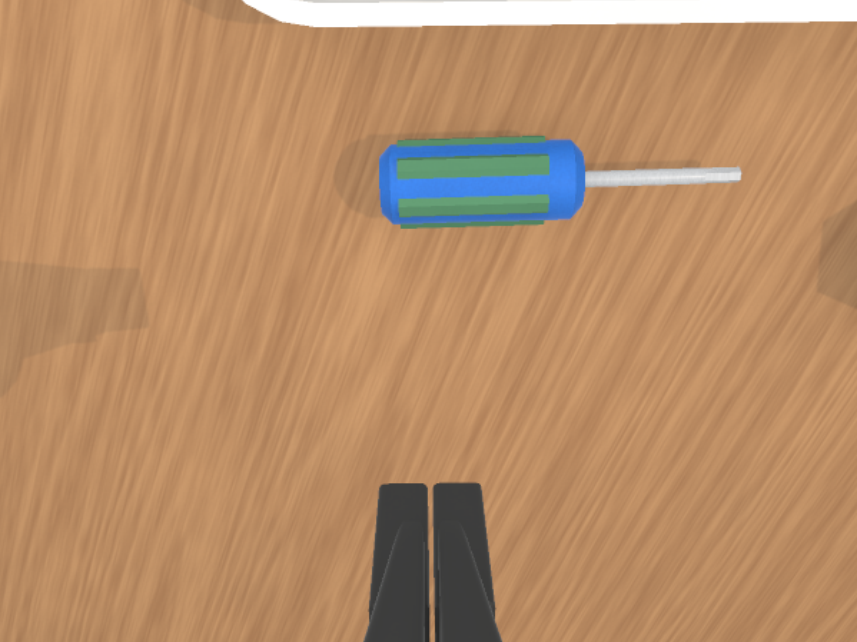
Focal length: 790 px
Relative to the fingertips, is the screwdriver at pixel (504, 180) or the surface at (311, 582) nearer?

screwdriver at pixel (504, 180)

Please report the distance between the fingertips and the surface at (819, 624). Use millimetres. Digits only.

240

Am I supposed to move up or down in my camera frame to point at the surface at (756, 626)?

down

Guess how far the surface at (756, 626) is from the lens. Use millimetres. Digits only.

302

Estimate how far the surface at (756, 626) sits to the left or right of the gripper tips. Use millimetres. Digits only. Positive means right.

125

